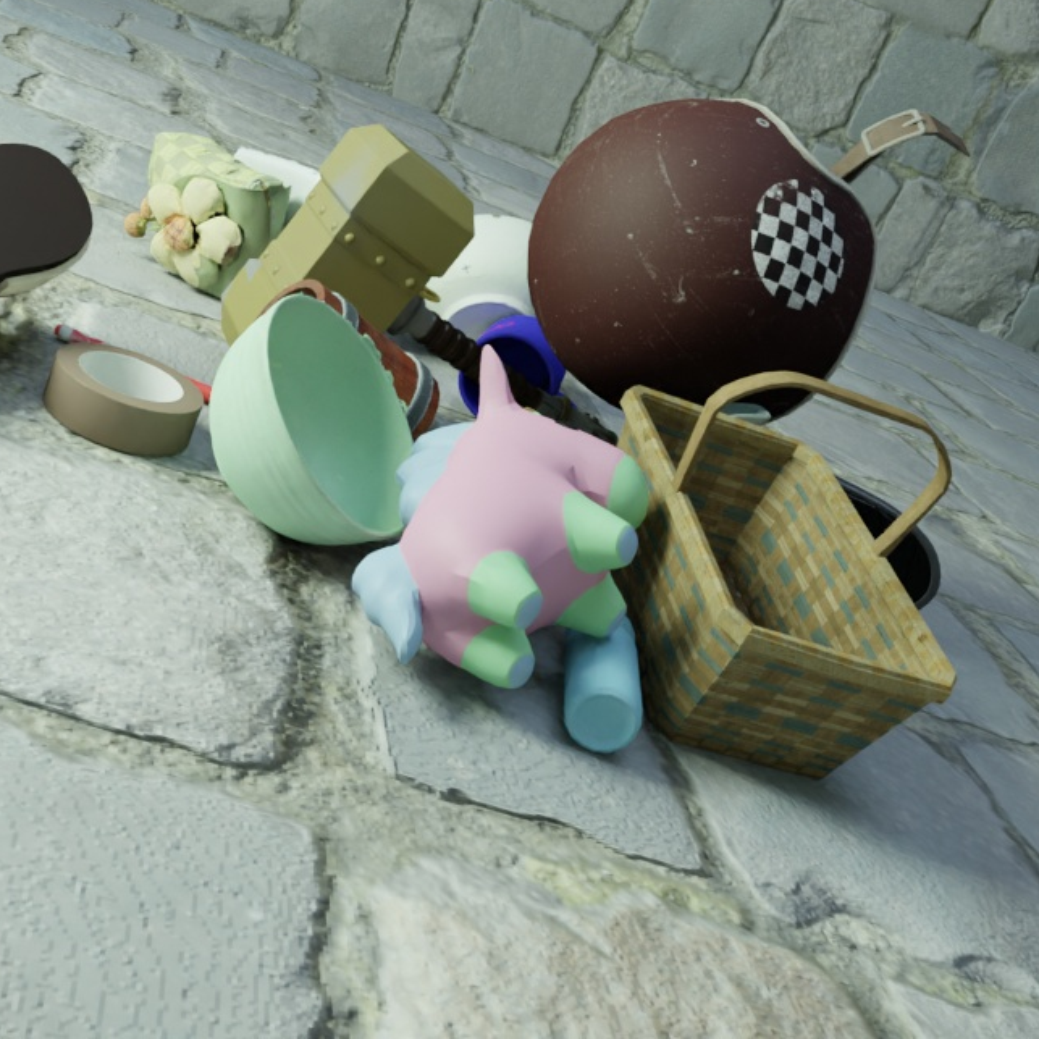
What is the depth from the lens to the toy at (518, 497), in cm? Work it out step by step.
Edge pixels: (544, 417), (399, 662)
Real size across the view ≈ 15.7 cm
Apparent size = sqrt((544 - 399)^2 + (662 - 417)^2) = 285 px
Focal length ≈ 1480 px
Distance from the camera = focal length * real size / apparent size = 1480 * 15.7 / 285 = 81.5 cm
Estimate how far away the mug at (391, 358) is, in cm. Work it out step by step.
Edge pixels: (295, 282), (436, 418)
Real size across the view ≈ 12.8 cm
Apparent size = sqrt((436 - 295)^2 + (418 - 282)^2) = 196 px
Distance from the camera = focal length * real size / apparent size = 1480 * 12.8 / 196 = 96.7 cm
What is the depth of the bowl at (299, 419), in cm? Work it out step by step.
Edge pixels: (312, 296), (312, 544)
Real size across the view ≈ 14.4 cm
Apparent size = 544 - 296 = 248 px
Distance from the camera = focal length * real size / apparent size = 1480 * 14.4 / 248 = 85.9 cm
